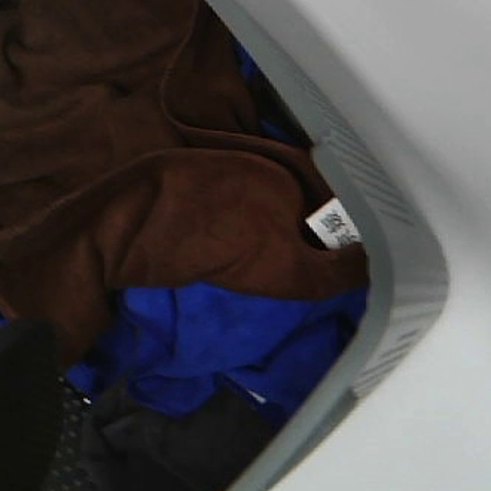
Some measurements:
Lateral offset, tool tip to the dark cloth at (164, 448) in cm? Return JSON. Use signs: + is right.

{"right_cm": -9.7}

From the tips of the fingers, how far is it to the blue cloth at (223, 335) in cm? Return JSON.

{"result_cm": 31.5}

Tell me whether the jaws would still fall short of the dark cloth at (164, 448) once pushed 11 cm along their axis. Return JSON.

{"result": true}

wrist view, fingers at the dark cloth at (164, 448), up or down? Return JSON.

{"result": "down"}

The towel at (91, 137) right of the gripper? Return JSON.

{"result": false}

